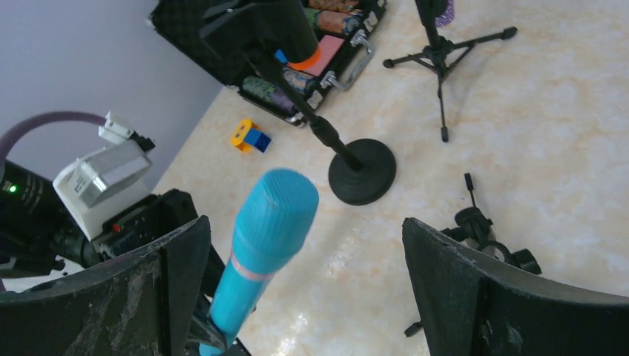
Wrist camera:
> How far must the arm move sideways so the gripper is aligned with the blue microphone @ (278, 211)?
Something like 1.5 centimetres to the left.
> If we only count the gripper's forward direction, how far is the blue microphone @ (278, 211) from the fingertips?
1.7 centimetres forward.
